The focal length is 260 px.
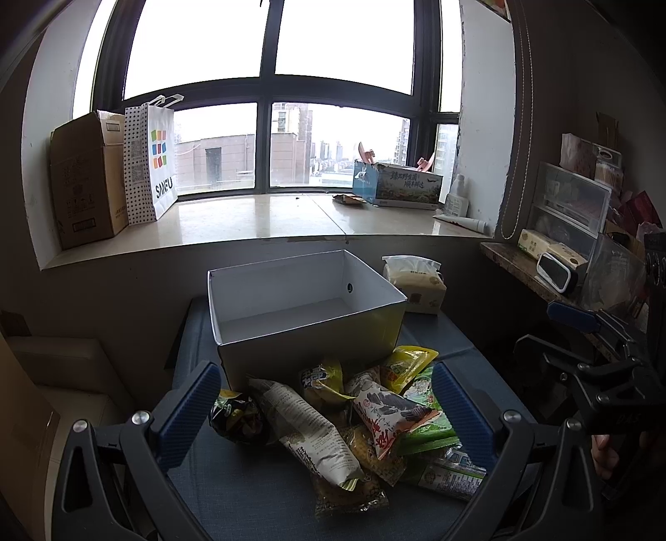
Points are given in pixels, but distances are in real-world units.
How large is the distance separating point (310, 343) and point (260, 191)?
0.871 metres

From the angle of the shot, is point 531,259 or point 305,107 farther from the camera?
point 305,107

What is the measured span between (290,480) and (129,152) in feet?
2.992

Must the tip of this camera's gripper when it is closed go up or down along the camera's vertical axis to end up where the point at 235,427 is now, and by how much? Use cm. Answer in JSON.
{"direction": "down", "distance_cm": 12.5}

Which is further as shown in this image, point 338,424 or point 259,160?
point 259,160

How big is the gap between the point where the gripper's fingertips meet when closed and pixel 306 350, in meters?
0.221

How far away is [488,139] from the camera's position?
2.185 ft

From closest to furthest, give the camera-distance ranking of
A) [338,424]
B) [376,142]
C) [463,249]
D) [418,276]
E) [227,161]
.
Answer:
[338,424] < [418,276] < [463,249] < [227,161] < [376,142]

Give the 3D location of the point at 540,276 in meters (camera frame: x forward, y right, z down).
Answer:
(0.547, 0.609, -0.033)

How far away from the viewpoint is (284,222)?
0.671 meters

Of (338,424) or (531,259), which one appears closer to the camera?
(338,424)

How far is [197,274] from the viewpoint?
0.547m

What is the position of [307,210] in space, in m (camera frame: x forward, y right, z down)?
(0.789, -0.067, -0.249)

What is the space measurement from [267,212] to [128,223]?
0.488 meters

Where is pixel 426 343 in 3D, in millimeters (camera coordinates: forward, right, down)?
(481, 196, 110)

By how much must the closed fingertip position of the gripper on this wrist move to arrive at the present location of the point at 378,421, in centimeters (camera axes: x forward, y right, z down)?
(12.4, 5.6, 11.4)

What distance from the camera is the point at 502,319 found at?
1000 millimetres

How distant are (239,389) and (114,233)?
2.089 ft

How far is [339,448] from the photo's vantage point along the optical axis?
0.227 m

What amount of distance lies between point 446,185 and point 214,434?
1.211 metres

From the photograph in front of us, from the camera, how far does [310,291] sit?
0.549 metres

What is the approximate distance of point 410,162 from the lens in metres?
1.109

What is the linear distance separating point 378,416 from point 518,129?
2.995ft

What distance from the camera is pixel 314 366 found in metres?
0.366

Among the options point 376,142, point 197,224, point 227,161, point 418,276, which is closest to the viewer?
point 418,276

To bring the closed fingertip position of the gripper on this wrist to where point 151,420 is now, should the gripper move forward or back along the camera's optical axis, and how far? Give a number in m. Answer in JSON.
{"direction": "back", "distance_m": 0.069}

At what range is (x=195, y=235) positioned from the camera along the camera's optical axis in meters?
0.559
